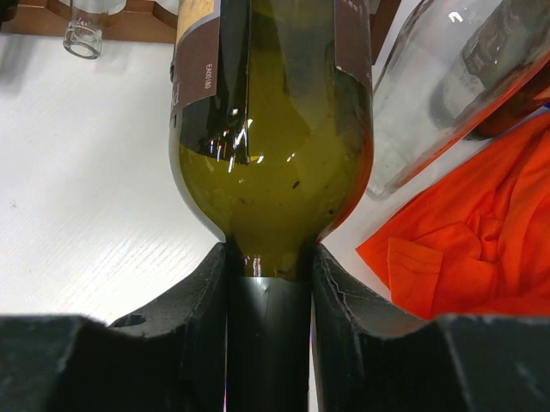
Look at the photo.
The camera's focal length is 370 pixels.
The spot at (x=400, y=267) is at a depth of 24.6 centimetres.
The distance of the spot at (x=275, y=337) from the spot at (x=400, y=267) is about 15.7 centimetres.
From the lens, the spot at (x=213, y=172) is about 11.2 centimetres away.
